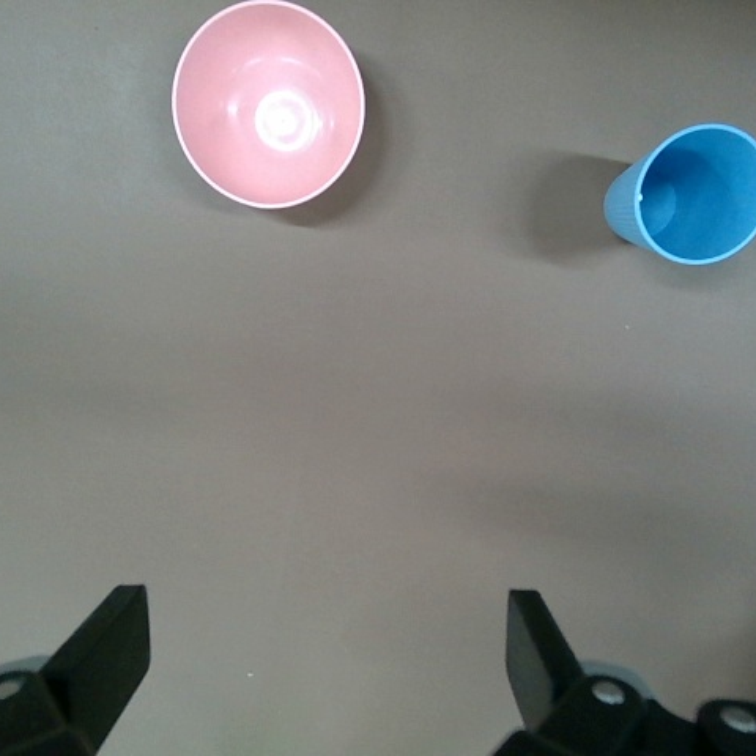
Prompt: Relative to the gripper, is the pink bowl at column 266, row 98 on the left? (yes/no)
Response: yes

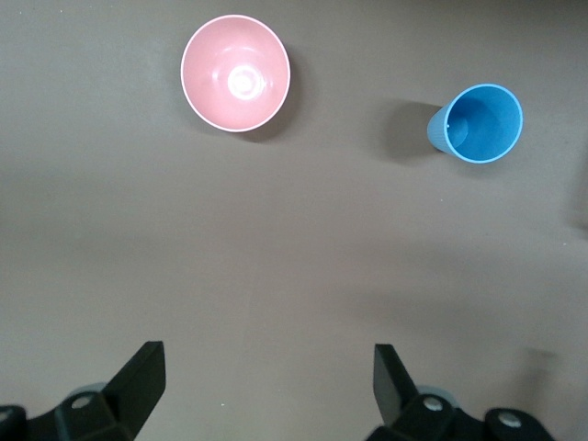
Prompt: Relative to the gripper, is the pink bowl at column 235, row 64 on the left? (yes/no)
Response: yes

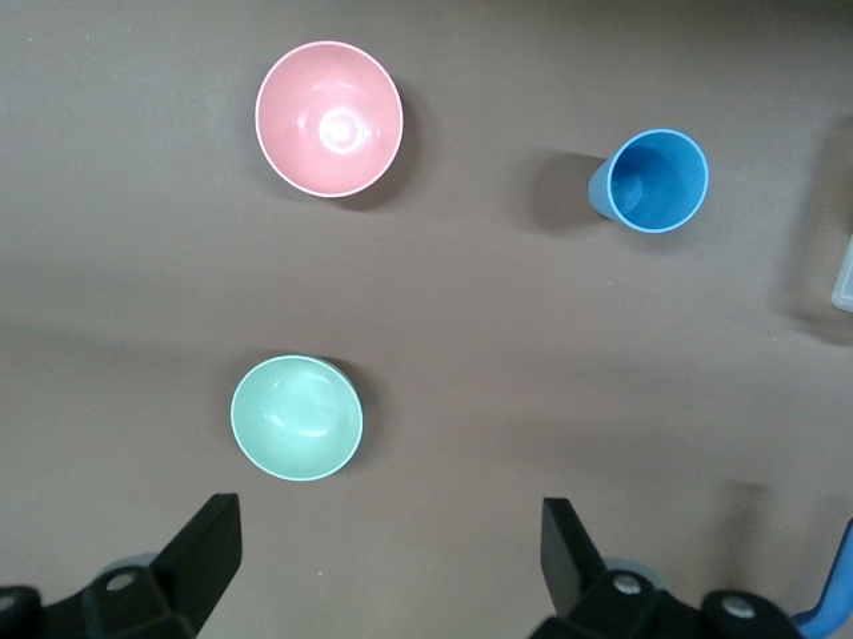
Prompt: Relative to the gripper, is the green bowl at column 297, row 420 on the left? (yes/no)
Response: yes

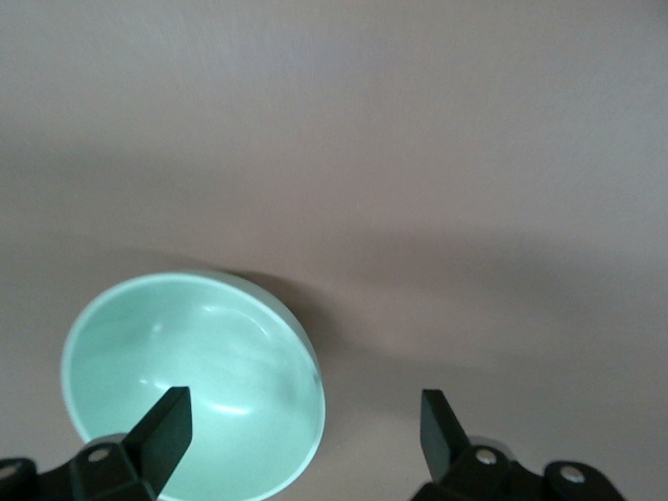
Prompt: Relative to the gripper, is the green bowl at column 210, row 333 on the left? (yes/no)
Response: yes

